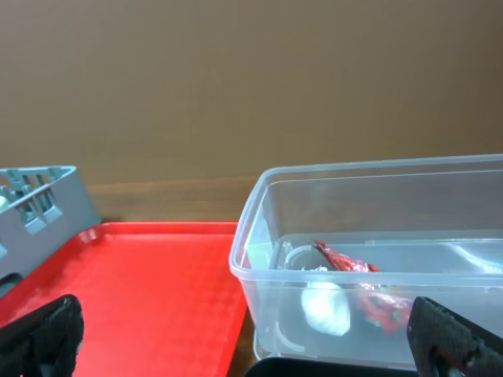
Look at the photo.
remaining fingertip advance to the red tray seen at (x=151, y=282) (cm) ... 24.7
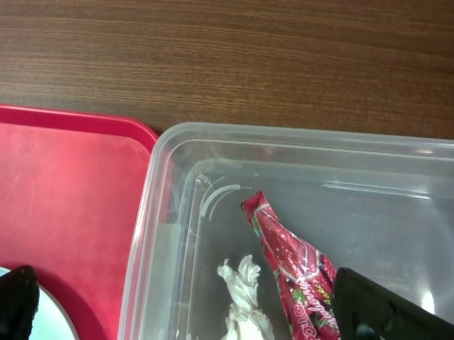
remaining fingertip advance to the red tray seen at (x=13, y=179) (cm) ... 17.3
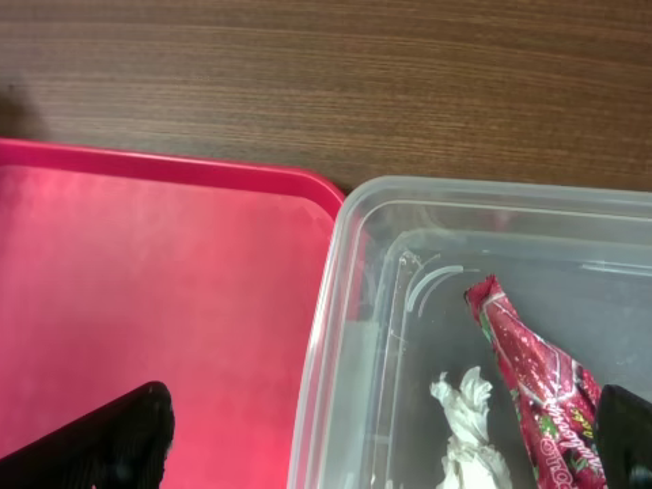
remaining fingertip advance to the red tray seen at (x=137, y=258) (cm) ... 17.3
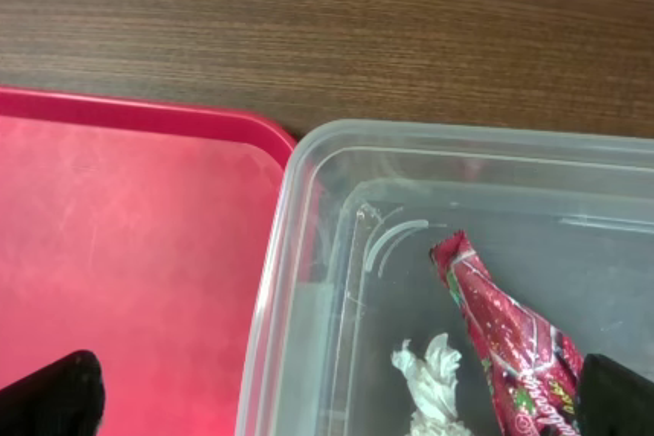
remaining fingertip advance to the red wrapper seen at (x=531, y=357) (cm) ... 9.3
